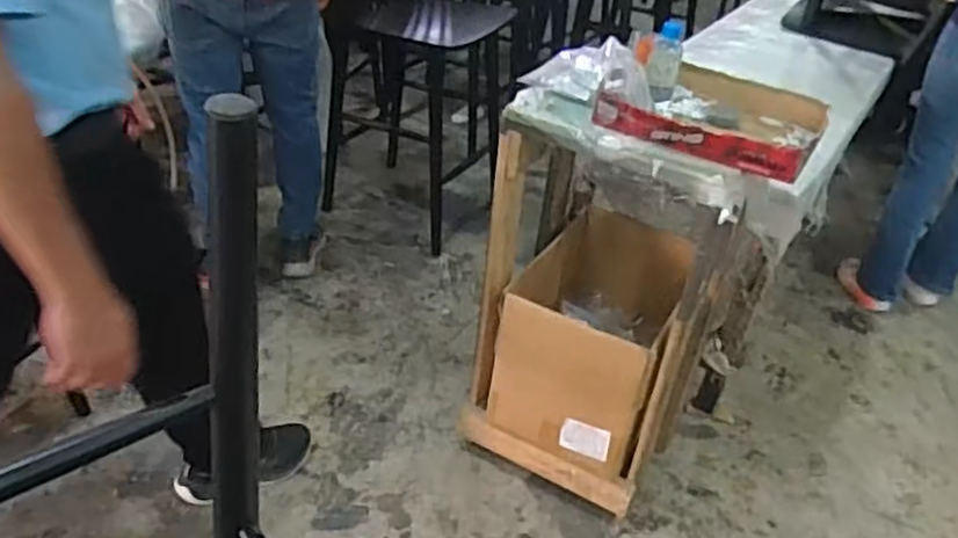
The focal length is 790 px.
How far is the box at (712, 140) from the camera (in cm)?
133.4
